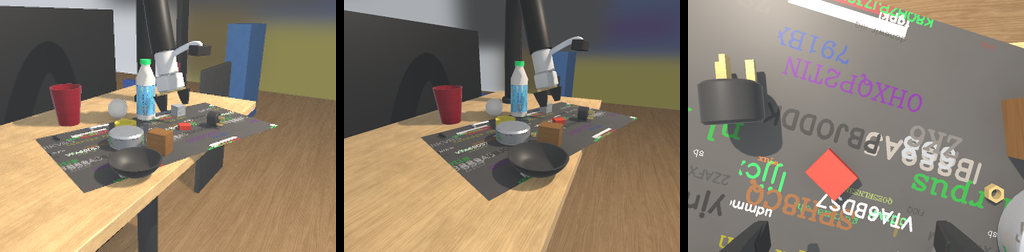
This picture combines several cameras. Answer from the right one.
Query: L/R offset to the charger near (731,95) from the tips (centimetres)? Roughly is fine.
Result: left by 8cm
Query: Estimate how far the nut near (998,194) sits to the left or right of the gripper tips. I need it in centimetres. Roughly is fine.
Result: right by 12cm
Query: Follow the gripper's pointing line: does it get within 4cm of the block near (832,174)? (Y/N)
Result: Y
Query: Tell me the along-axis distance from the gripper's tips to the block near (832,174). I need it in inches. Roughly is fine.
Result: about 2in
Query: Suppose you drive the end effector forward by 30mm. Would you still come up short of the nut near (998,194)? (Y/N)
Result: Y
